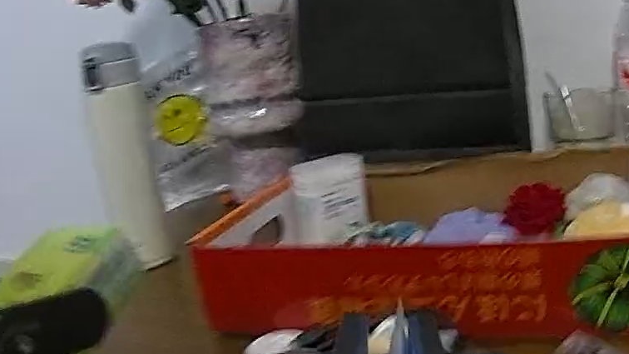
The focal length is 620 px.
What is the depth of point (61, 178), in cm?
106.5
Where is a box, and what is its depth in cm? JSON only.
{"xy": [519, 288], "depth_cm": 36.1}
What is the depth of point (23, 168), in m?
1.10
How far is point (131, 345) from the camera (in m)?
0.43
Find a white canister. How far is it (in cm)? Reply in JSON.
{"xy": [117, 112], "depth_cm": 55.6}
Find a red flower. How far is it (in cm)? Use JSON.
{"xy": [533, 210], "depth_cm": 52.5}
